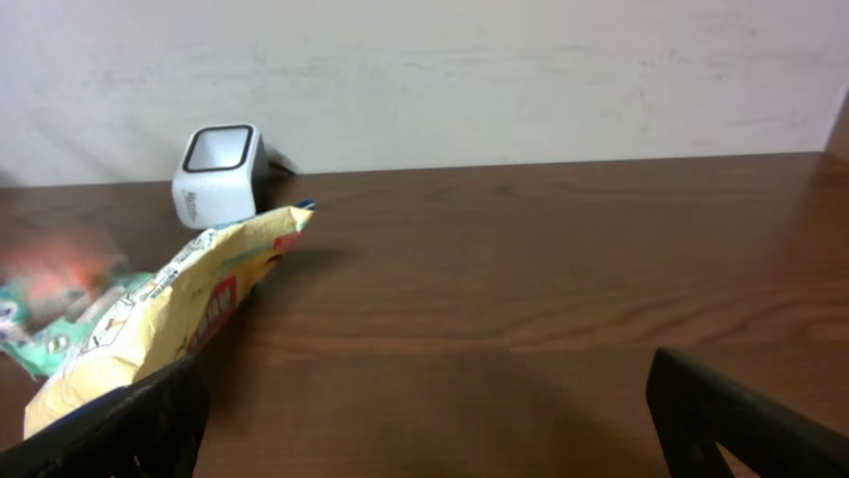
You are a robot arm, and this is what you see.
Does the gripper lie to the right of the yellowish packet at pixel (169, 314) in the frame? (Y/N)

Y.

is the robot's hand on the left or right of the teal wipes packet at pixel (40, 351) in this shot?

Right.

